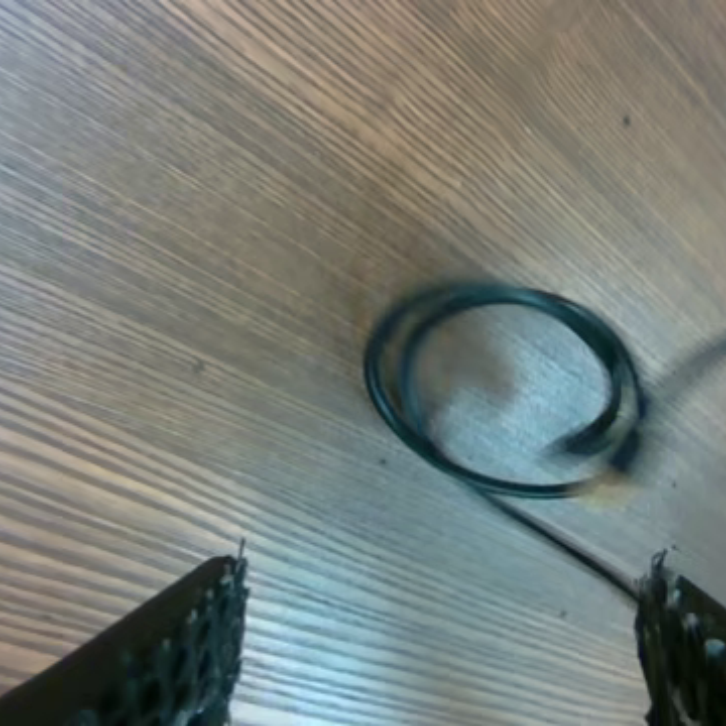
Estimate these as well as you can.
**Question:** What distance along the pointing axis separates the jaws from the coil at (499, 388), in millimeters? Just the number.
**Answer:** 178

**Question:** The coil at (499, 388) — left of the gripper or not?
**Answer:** no

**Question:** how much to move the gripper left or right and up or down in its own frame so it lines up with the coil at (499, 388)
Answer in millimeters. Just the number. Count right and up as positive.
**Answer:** [21, -61]

